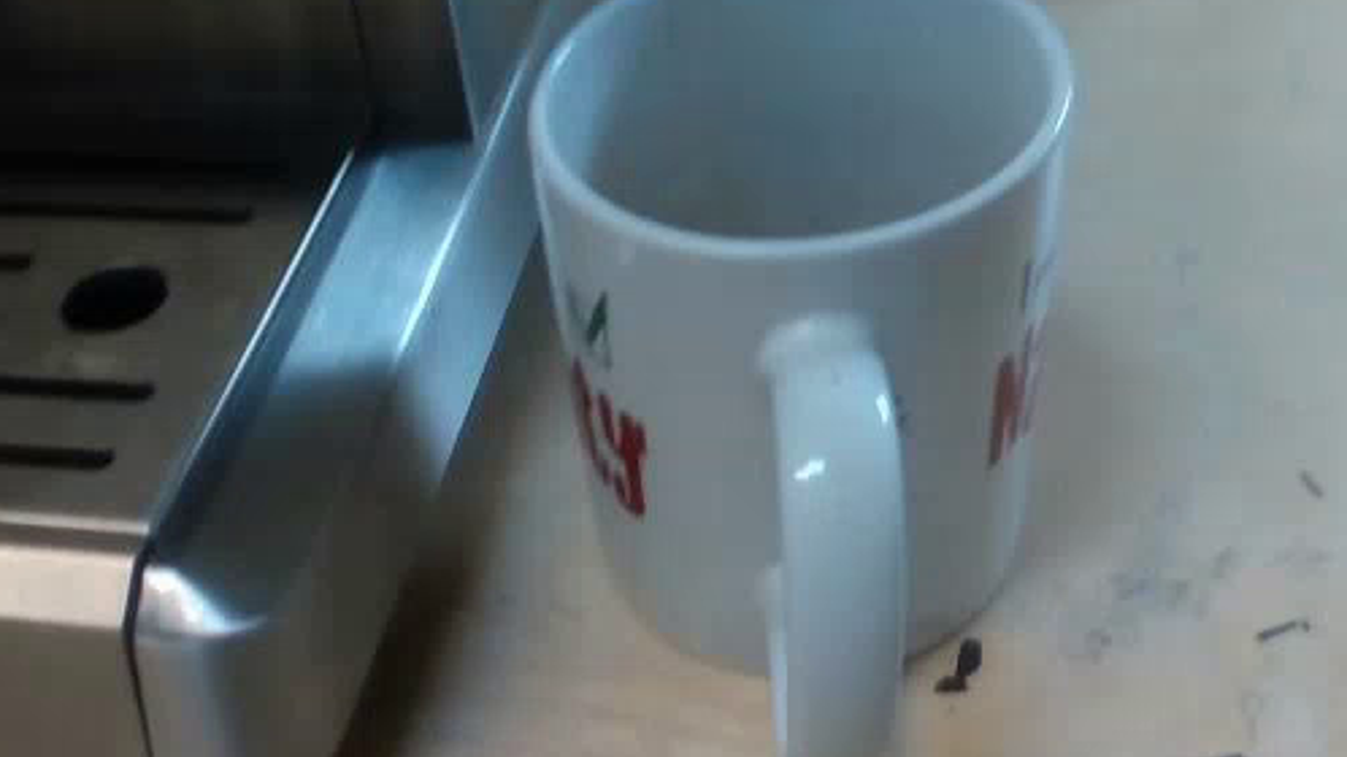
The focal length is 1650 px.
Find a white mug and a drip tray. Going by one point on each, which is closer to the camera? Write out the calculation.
White mug: pixel (918, 390), depth ≈ 24.8 cm
Drip tray: pixel (25, 336), depth ≈ 29.1 cm
Depths: 24.8 < 29.1
Closer to the camera: white mug
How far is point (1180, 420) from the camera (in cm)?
33.0
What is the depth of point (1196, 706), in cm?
28.5
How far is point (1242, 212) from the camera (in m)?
0.372
